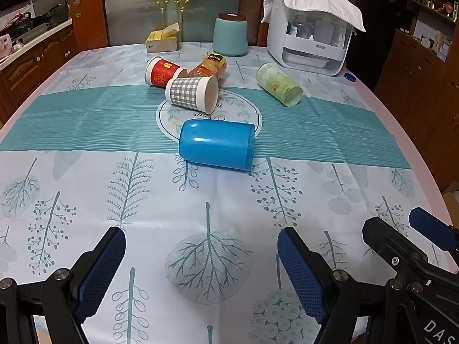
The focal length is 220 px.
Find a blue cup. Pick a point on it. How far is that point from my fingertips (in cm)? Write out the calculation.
Where the fingertips would meet: pixel (198, 229), depth ≈ 13.1 cm
Blue cup: pixel (219, 143), depth ≈ 28.3 cm
Forward = object depth − fingertip depth = 28.3 − 13.1 = 15.2 cm
Right of the fingertips ≈ 2.6 cm
Down from the fingertips ≈ -7.2 cm
Total distance = √(forward² + right² + down²) = √(15.2² + 2.6² + (-7.2)²) = 17.0 cm
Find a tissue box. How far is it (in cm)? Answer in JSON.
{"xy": [160, 41], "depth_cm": 60.1}
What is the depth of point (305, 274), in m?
0.08
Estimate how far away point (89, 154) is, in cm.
33.4
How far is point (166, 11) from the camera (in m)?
0.65
